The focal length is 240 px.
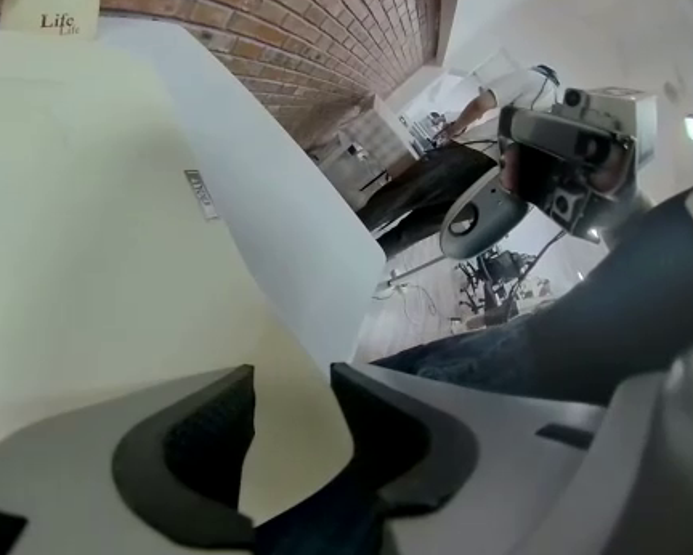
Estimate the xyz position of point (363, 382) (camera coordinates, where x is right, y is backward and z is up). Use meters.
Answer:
(0.007, -0.085, -0.037)

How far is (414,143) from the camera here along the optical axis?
1.461 meters

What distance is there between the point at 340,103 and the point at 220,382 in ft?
5.887

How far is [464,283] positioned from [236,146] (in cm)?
372.4

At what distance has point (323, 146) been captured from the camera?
80.54 inches

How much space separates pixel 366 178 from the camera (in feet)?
8.193

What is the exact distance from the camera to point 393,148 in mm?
1264

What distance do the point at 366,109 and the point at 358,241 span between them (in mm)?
1260

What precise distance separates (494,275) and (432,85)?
2.556m

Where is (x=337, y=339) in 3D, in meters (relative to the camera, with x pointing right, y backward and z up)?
(-0.008, -0.254, -0.065)

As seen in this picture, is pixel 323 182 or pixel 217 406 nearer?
pixel 217 406

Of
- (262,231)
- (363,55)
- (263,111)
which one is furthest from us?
(363,55)

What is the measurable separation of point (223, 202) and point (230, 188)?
0.023m

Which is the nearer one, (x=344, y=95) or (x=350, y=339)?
(x=350, y=339)

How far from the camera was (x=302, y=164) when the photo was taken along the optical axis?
0.334 m

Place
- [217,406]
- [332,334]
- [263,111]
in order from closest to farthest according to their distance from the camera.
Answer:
[217,406]
[332,334]
[263,111]

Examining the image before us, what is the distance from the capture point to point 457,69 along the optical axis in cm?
207.1

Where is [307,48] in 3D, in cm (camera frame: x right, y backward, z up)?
(-9.6, -63.2, 80.6)

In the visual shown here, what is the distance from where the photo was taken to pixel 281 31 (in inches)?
18.49

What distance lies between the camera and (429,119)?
2887 mm

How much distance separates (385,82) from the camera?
1.656 m

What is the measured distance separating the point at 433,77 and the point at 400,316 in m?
2.331

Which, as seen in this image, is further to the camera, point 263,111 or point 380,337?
point 380,337
